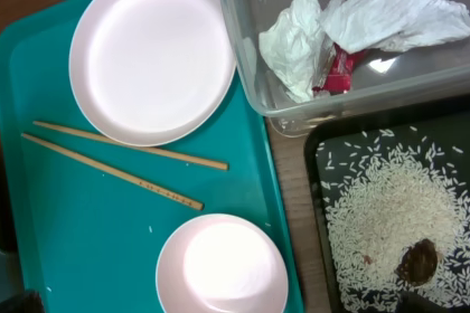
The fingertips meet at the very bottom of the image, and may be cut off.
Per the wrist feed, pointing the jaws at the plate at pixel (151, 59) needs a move up.
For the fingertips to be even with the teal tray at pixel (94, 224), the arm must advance 0.27 m.
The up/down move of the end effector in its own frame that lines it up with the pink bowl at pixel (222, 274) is 0.16 m down.
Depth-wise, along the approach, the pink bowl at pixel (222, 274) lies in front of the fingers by 0.21 m.
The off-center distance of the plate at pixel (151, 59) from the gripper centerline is 0.07 m to the left.
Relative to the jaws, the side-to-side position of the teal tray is 0.14 m to the left.
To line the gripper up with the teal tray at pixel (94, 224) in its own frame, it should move 0.14 m to the left and 0.14 m down.
